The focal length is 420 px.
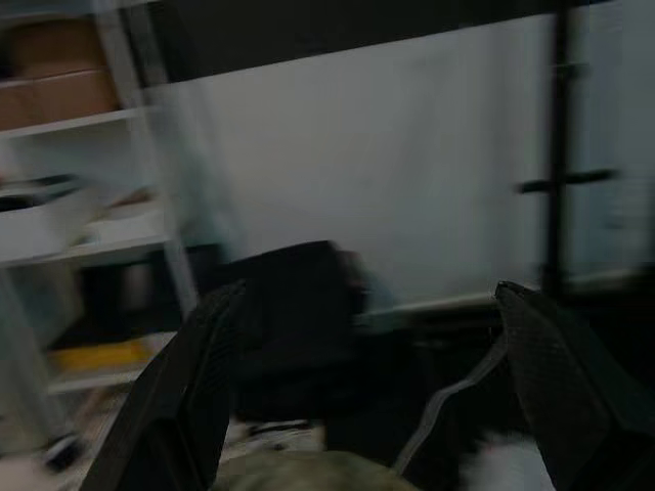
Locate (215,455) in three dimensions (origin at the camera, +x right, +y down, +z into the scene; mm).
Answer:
(-23, 43, 82)

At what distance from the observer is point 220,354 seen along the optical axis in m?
0.081

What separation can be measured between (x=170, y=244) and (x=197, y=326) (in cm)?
106.4

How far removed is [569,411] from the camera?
0.250 ft

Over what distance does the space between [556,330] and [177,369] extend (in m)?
0.071

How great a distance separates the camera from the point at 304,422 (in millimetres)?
1104

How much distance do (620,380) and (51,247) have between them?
1.260 metres

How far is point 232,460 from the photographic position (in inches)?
22.00

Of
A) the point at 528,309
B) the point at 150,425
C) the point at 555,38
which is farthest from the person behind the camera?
the point at 555,38

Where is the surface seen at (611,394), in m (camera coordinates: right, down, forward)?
(0.047, 0.026, 0.068)

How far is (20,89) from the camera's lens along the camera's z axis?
3.288ft

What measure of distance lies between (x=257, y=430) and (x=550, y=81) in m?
1.167

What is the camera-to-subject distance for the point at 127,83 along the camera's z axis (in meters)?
0.997

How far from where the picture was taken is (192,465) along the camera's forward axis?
0.071 m

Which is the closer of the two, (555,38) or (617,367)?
(617,367)

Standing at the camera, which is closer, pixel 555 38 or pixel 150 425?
pixel 150 425

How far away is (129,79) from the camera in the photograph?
39.41 inches

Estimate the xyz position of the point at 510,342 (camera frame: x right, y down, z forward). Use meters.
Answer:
(0.044, 0.025, 0.102)

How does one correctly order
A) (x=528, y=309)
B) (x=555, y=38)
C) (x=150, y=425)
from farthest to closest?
(x=555, y=38)
(x=528, y=309)
(x=150, y=425)

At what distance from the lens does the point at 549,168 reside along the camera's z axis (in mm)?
1048

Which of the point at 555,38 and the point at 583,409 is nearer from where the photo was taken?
the point at 583,409

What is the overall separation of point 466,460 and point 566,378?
88.7 centimetres
